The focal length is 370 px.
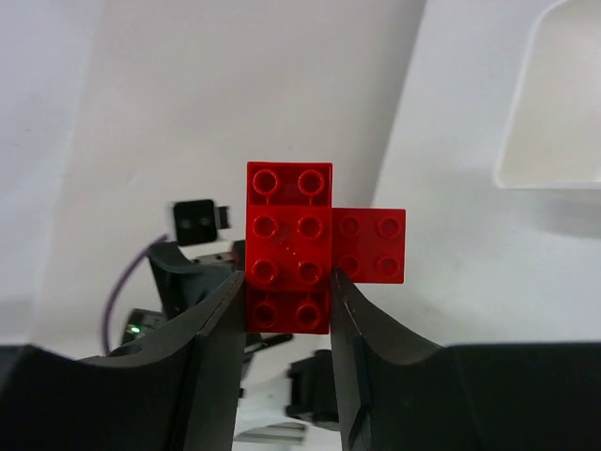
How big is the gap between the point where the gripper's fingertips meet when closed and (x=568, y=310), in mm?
277

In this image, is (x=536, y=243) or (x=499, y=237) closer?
(x=536, y=243)

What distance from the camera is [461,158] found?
1.585ft

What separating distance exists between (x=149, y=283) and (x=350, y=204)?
1.383 feet

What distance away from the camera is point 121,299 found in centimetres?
66.3

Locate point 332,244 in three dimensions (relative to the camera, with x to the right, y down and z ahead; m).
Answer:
(0.012, 0.006, 0.143)

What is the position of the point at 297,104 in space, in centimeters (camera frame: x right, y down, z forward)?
(-1.0, -24.1, 72.3)

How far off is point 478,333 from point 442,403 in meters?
0.403

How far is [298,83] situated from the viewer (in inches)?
28.25

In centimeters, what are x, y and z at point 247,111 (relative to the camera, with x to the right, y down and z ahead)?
(-10.4, -22.1, 70.2)

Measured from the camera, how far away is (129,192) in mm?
664

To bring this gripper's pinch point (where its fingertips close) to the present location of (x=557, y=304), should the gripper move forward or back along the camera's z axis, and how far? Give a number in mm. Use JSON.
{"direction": "forward", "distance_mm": 164}

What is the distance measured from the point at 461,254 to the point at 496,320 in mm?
95

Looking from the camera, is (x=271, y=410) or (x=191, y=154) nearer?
(x=271, y=410)

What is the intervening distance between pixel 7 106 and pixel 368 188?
65.4cm

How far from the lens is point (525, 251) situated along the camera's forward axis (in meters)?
0.356

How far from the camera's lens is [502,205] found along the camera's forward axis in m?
0.396

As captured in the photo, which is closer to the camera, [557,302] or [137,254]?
[557,302]

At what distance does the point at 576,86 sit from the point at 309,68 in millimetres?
513

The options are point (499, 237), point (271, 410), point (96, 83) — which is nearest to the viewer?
point (499, 237)

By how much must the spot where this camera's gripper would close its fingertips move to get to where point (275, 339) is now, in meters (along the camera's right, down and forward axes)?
(-0.016, 0.068, 0.141)

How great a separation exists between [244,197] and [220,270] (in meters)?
0.519

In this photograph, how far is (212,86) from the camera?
2.234ft

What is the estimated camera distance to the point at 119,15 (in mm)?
625

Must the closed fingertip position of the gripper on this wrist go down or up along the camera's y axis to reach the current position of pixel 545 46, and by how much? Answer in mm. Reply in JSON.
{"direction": "up", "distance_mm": 160}

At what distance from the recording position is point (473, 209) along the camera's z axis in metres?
0.440

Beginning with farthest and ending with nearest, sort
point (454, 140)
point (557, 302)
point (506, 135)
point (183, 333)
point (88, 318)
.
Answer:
point (88, 318), point (454, 140), point (557, 302), point (506, 135), point (183, 333)
